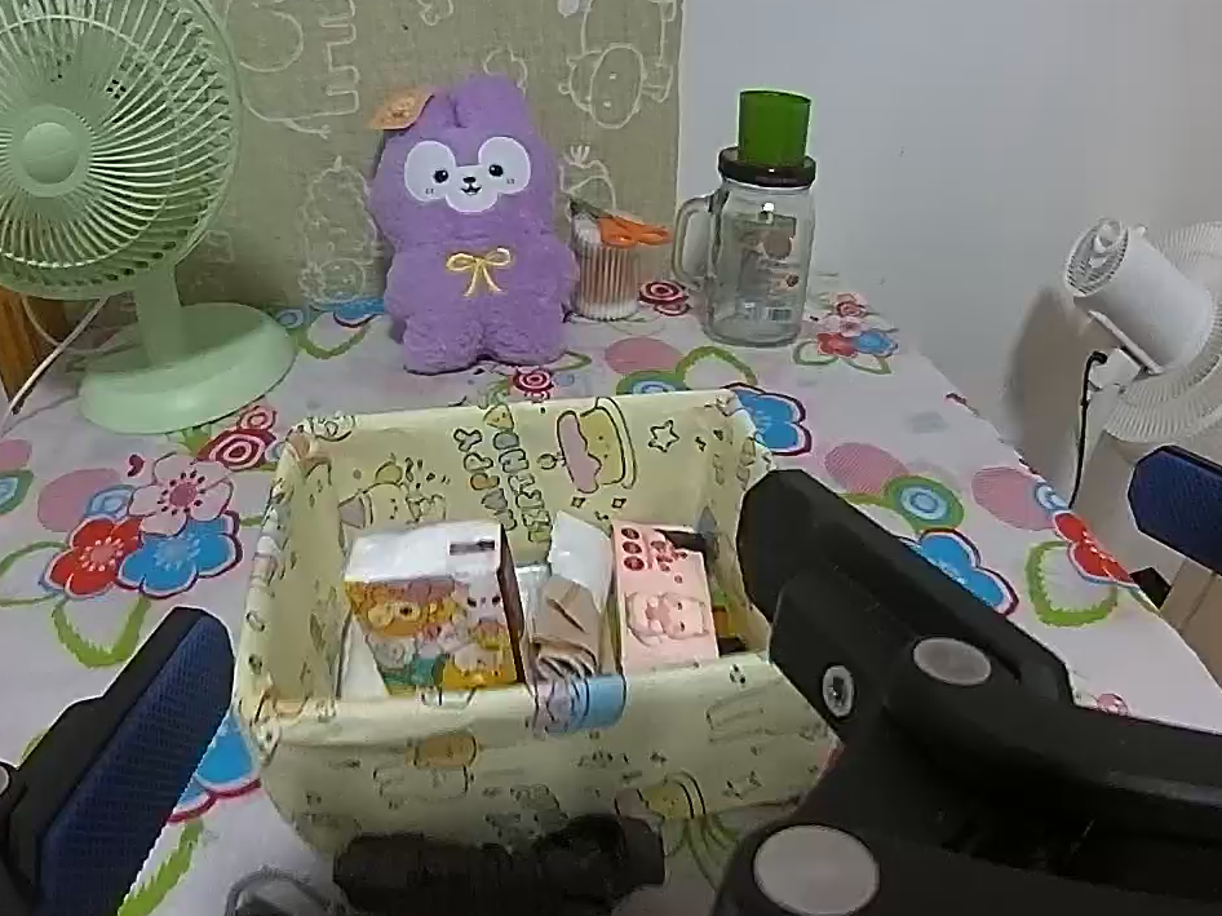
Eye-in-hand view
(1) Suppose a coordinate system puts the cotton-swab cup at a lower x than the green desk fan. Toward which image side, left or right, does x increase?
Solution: left
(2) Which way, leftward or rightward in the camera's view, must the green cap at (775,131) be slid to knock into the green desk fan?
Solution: leftward
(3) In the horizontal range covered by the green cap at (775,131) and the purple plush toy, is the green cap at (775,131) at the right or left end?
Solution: right
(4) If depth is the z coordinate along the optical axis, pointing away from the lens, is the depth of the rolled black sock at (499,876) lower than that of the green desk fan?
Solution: yes
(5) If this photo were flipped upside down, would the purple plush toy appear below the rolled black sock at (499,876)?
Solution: yes
